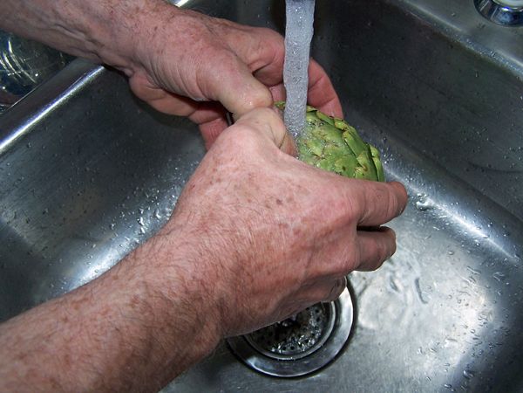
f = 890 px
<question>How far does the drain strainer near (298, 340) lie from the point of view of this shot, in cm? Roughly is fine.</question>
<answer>76</answer>
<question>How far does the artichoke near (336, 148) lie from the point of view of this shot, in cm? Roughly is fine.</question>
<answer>63</answer>
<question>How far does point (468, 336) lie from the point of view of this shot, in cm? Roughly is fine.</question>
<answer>74</answer>
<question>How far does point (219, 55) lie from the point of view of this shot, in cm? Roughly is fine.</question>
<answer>63</answer>
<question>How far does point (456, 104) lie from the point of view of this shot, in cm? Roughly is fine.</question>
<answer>75</answer>
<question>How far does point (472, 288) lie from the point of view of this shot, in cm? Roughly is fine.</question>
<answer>77</answer>
